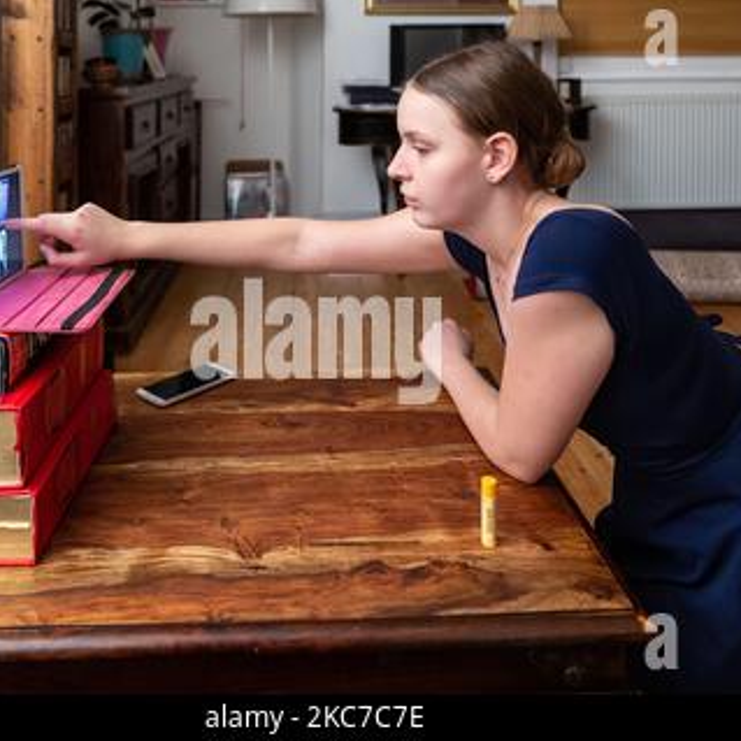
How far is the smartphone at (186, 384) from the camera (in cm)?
143.7
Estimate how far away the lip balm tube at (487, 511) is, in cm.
99.2
